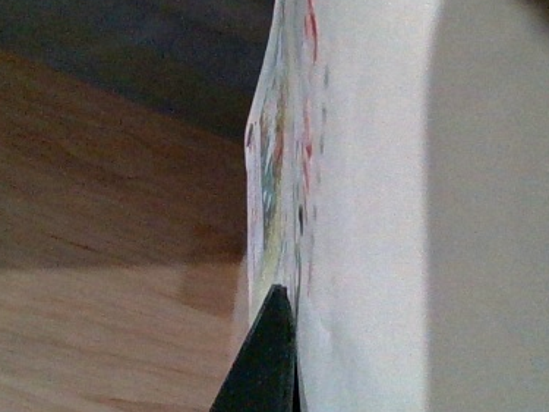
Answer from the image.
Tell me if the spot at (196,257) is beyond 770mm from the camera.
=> No
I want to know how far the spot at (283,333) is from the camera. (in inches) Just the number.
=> 3.4
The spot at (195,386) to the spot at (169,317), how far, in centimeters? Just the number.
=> 4.5
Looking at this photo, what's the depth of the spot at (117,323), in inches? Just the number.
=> 12.8
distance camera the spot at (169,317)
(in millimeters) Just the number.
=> 343
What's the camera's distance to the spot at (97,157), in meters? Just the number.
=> 0.414
